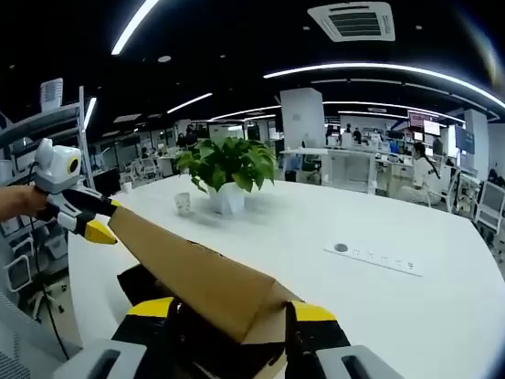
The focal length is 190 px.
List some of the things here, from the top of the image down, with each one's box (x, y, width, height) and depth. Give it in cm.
green potted plant: [176, 137, 99, 77], 65.0 cm
white mesh chair: [142, 158, 18, 18], 550.0 cm
white paper cup: [174, 193, 17, 23], 79.5 cm

